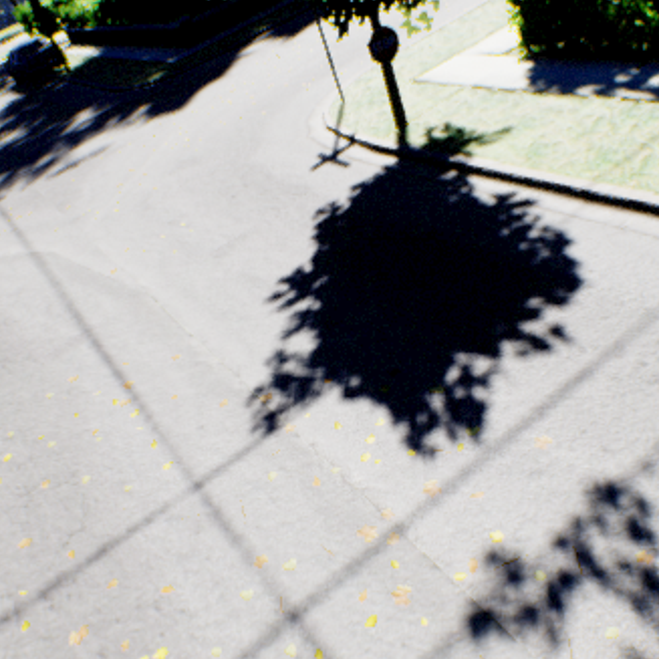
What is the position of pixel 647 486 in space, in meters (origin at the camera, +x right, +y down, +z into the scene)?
(2.20, 1.09, 4.40)

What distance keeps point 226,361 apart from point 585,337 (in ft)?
12.5

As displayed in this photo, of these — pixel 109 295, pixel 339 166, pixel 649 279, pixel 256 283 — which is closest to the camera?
pixel 649 279

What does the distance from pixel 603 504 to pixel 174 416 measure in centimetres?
432

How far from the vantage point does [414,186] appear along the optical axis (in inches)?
366

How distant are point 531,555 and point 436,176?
6.24 m

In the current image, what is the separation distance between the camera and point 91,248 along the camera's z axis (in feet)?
37.9

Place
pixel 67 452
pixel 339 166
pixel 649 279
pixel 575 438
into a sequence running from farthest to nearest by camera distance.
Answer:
pixel 339 166 > pixel 67 452 > pixel 649 279 > pixel 575 438

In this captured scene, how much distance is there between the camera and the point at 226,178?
1207 centimetres

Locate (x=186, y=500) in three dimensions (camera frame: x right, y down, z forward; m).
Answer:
(-1.30, 1.56, 5.77)

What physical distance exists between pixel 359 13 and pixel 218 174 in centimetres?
396

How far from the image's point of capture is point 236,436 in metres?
6.25

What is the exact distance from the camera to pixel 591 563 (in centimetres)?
411

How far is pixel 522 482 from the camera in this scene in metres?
4.76

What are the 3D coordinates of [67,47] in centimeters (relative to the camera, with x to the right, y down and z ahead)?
(-1510, -1617, 3809)

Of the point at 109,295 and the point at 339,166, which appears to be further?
the point at 339,166

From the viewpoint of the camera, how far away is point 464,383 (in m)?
5.79

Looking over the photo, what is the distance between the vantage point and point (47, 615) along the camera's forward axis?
524 centimetres

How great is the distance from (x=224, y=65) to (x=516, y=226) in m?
15.1

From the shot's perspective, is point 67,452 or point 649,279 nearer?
point 649,279

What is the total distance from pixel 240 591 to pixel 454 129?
7740 millimetres

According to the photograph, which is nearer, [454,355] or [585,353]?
[585,353]

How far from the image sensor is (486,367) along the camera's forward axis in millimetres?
5862
